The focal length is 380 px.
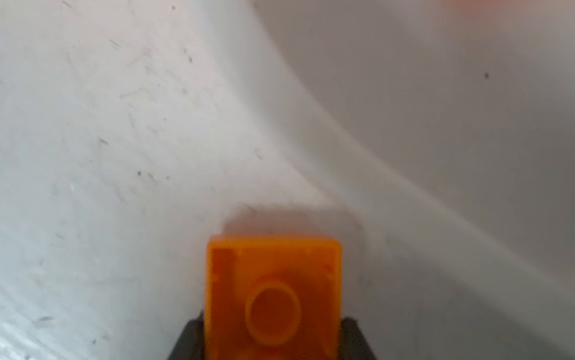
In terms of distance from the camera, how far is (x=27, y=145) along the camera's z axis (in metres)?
0.093

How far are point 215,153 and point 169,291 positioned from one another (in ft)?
0.115

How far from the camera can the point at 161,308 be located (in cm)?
10.2

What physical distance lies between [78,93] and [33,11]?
0.023 metres

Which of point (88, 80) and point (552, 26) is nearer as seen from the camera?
point (88, 80)

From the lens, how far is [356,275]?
0.367 feet

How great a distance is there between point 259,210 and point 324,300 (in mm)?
27

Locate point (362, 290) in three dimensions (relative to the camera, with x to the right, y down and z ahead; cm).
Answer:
(2.0, 2.8, 11.2)

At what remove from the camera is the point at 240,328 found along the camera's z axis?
0.092 meters

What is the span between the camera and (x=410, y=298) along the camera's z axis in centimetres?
11.5

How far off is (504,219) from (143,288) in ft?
0.332

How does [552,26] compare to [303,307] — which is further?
[552,26]

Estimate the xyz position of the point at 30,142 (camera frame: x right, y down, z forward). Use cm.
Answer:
(-6.5, -0.9, 9.3)

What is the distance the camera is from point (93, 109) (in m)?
0.096

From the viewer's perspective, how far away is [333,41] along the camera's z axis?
0.340 ft

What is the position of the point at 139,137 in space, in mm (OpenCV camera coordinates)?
(-39, -11, 98)

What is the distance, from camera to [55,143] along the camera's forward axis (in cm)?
9.4

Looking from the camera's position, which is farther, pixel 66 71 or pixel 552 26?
pixel 552 26

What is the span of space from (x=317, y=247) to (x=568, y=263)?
7.8 centimetres

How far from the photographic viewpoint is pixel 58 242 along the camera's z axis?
9.6 cm
